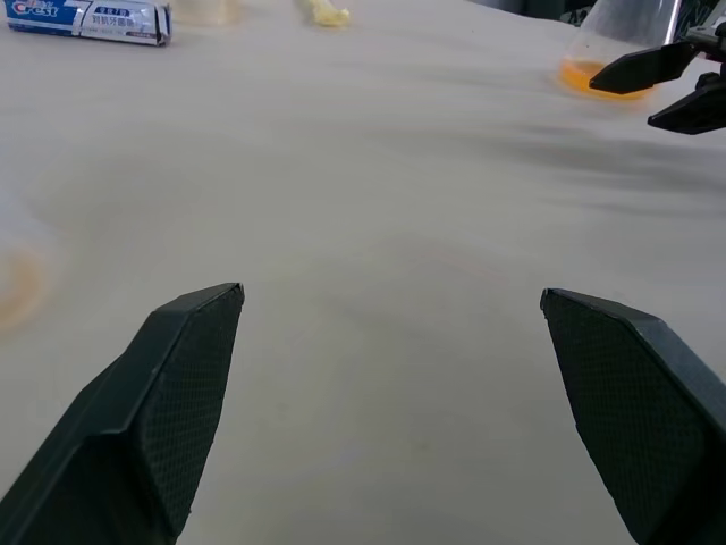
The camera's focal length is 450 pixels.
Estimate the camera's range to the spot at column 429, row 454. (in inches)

4.2 inches

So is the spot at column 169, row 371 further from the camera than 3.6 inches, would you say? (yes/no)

No

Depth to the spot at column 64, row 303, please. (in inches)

6.5 inches

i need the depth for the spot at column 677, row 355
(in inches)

2.6 inches

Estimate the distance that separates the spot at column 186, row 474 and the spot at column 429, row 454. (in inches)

2.3 inches

